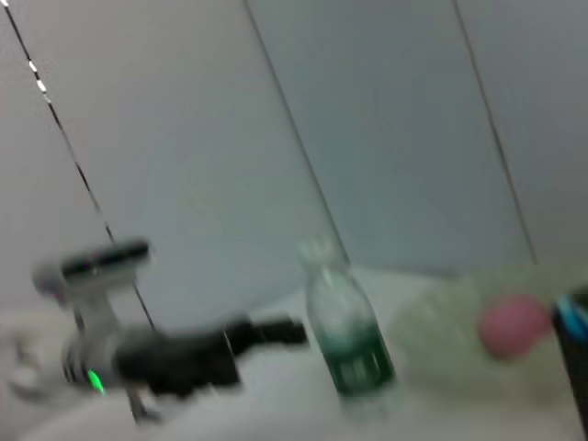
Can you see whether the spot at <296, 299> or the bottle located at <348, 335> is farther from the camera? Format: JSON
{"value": "spot at <296, 299>"}
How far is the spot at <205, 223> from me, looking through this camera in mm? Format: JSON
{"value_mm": 933}
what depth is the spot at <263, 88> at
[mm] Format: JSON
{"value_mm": 970}
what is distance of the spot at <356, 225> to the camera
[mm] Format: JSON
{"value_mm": 954}
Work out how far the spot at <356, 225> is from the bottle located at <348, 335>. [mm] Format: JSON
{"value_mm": 467}
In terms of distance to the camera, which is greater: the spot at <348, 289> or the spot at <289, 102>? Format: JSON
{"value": "spot at <289, 102>"}
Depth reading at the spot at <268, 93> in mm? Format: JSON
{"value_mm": 973}
